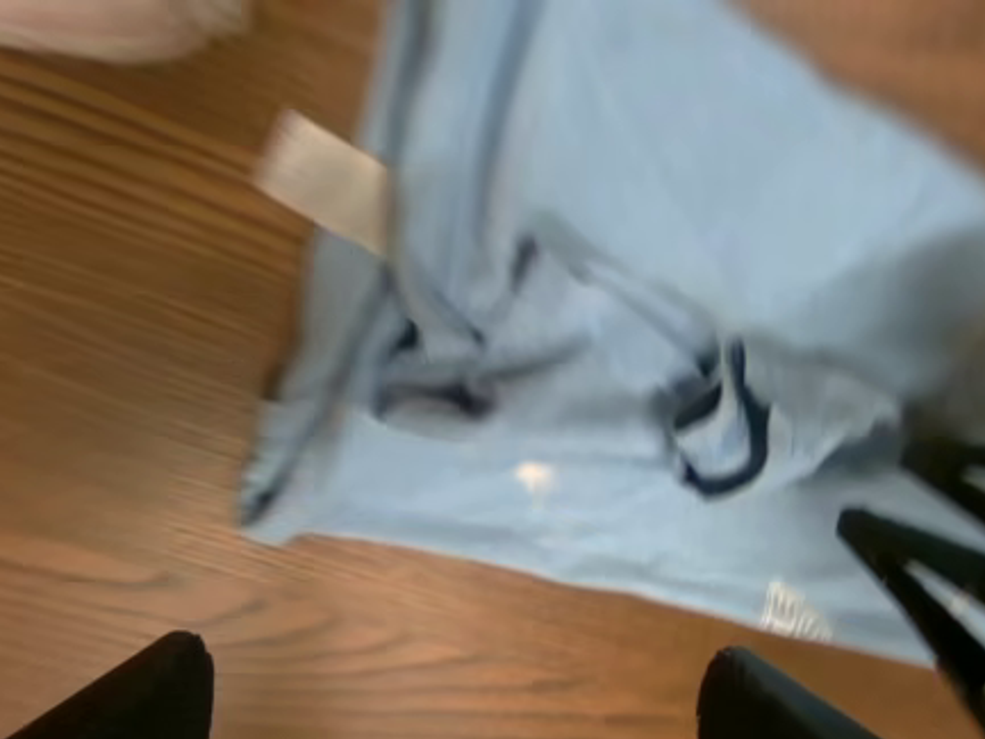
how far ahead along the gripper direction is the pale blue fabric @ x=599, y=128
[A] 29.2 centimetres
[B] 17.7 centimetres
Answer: [B] 17.7 centimetres
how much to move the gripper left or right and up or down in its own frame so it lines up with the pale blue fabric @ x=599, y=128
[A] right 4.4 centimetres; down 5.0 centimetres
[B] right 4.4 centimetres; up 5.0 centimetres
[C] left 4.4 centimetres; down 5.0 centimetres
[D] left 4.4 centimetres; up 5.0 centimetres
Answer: [B] right 4.4 centimetres; up 5.0 centimetres
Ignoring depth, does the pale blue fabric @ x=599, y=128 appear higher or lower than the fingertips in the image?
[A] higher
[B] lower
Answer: [A] higher
